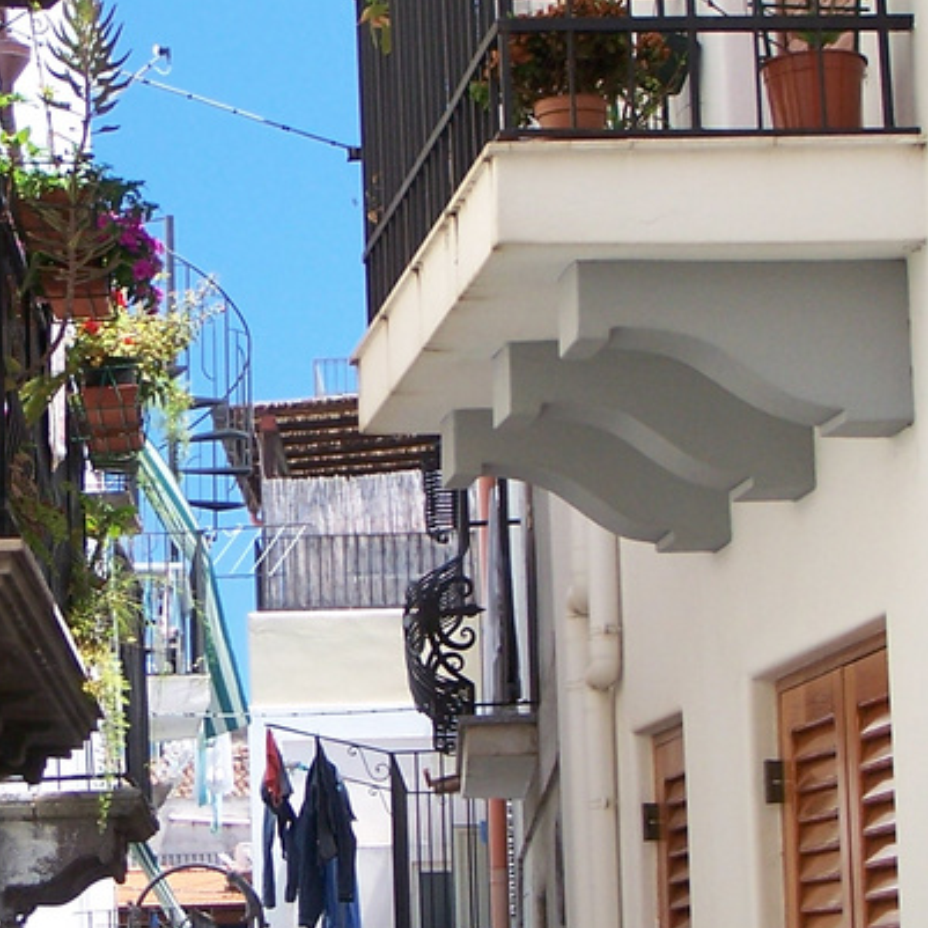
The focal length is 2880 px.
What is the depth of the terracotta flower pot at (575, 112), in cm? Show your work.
Endpoints: (532, 112), (609, 112)
Real size ~ 17.7 cm
Size in the image = 609 - 532 = 77 px
Distance = focal length * real size / size in the image = 2880 * 17.7 / 77 = 662.0 cm
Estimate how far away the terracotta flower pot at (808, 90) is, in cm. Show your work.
Endpoints: (763, 77), (864, 77)
Real size ~ 21.7 cm
Size in the image = 864 - 763 = 101 px
Distance = focal length * real size / size in the image = 2880 * 21.7 / 101 = 618.8 cm
